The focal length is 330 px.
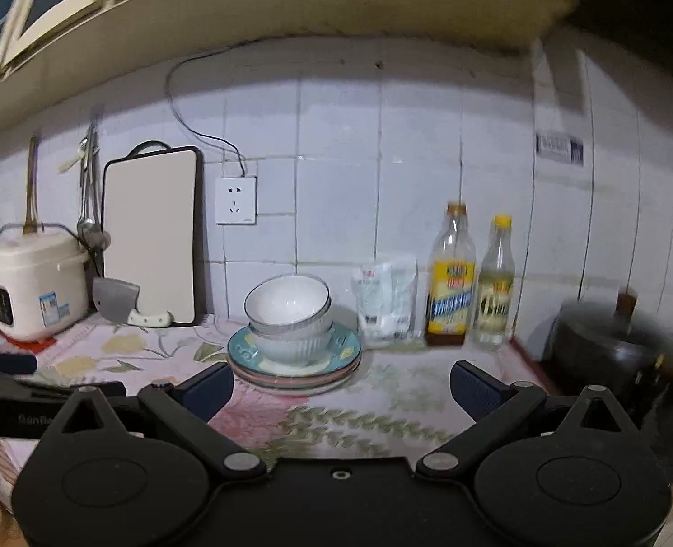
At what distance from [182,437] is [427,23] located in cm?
63.6

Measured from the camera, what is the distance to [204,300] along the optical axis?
0.690 meters

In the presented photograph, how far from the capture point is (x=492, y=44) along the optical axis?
479mm

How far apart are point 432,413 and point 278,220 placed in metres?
0.435

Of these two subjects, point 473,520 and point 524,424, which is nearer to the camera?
point 473,520

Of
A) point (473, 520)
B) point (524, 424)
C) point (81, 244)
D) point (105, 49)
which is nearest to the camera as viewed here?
point (473, 520)

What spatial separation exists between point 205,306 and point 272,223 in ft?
0.786

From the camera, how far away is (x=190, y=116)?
0.597m

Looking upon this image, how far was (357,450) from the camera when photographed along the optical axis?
0.329 m

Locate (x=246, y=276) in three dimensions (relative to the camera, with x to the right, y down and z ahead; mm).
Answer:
(-181, 6, 666)

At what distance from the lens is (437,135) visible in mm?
559

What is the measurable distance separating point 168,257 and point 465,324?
0.591 meters

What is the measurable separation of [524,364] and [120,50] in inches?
38.36

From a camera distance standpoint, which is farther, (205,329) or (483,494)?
(205,329)

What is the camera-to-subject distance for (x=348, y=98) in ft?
1.841

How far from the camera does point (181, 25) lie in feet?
1.401

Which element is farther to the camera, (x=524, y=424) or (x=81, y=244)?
(x=81, y=244)

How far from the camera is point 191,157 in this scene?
599 millimetres

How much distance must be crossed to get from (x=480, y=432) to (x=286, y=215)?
59.6 cm

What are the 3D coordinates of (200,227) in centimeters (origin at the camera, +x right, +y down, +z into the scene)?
(-27.8, -9.6, 65.0)

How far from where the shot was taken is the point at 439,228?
0.600 meters

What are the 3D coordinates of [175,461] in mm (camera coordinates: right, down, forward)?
(-31, 35, 51)

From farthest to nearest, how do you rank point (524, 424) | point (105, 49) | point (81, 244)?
1. point (81, 244)
2. point (105, 49)
3. point (524, 424)
